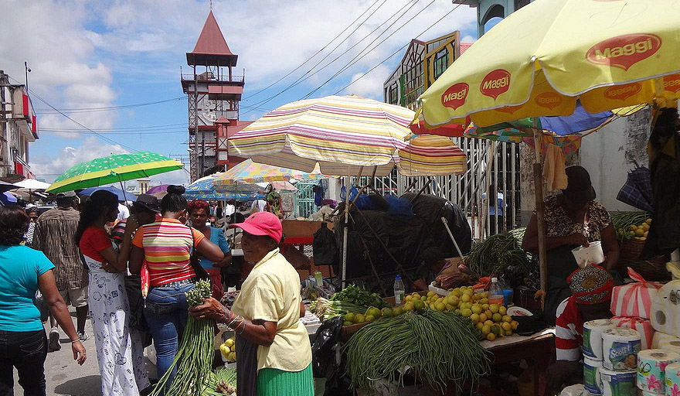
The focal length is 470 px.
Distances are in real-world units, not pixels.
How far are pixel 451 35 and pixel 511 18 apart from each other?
520 centimetres

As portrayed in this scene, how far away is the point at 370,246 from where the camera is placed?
646 cm

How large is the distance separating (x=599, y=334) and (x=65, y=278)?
6.50m

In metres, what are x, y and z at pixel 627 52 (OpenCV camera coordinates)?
(1.33, -0.67, 2.16)

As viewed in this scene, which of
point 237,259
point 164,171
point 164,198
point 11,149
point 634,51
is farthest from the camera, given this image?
point 11,149

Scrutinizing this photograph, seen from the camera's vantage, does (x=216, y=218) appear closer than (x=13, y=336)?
No

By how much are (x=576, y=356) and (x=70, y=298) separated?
21.3ft

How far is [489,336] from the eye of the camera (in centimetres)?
376

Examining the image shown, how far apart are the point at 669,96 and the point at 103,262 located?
15.4ft

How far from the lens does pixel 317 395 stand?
13.4 ft

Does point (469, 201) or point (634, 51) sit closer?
point (634, 51)

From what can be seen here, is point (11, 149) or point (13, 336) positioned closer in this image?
point (13, 336)

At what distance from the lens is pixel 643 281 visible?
2523mm

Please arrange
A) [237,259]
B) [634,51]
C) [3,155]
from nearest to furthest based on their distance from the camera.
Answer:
[634,51]
[237,259]
[3,155]

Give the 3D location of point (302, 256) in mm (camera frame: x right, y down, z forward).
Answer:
(-579, 901, 7215)

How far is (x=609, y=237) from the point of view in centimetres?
418

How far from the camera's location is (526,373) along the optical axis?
396 cm

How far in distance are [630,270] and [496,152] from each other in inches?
222

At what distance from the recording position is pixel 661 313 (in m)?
2.29

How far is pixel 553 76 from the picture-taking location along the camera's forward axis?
7.50 feet

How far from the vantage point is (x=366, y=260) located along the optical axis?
6488 millimetres

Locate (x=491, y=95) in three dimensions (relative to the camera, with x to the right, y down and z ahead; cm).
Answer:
(85, -57, 261)

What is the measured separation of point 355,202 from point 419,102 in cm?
348
